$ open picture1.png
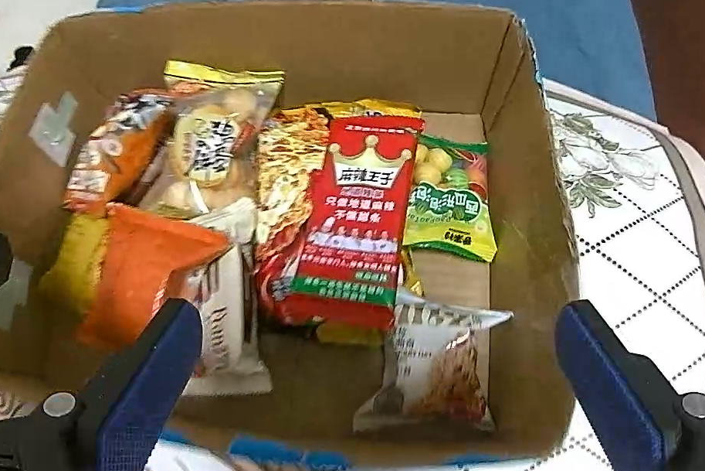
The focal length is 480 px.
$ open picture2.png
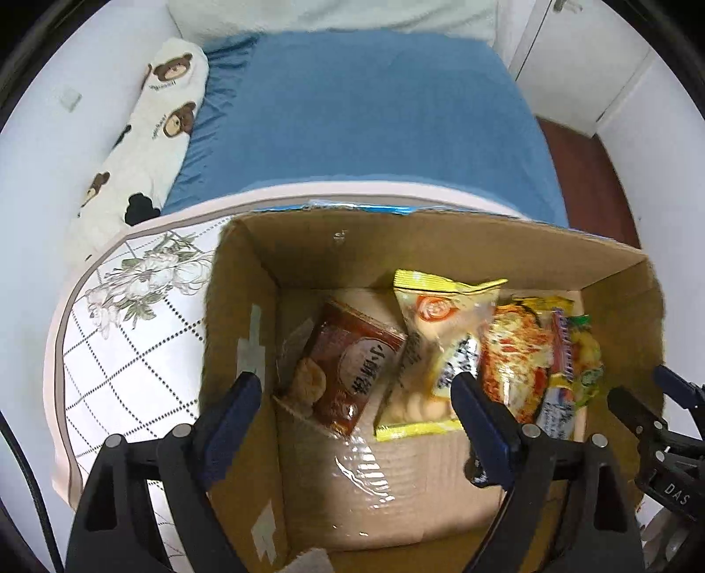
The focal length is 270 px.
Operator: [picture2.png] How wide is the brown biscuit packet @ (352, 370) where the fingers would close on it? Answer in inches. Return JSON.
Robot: {"result_in": 2.1}
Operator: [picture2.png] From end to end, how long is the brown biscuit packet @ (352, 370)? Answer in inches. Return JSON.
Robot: {"result_in": 3.2}
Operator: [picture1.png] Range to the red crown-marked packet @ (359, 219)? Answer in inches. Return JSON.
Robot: {"result_in": 11.9}
